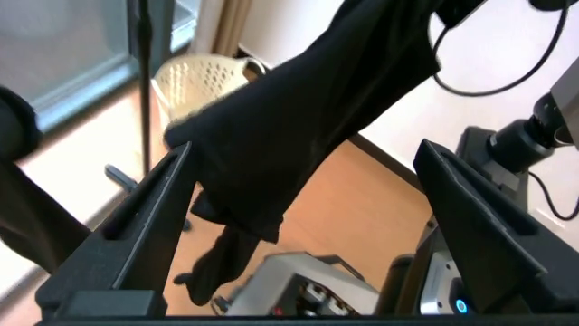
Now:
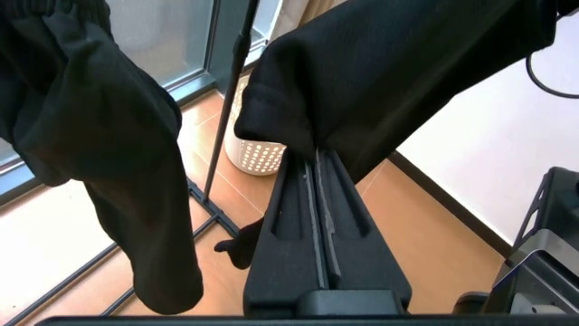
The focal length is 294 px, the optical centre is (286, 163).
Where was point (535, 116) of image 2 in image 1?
[461, 76]
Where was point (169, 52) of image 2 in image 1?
[82, 39]
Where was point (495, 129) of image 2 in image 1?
[428, 91]
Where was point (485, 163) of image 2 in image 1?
[422, 125]
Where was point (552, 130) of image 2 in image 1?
[476, 88]
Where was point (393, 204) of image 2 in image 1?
[343, 173]
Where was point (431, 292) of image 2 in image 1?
[383, 251]
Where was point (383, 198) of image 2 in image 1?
[332, 170]
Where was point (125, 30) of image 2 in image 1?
[16, 15]
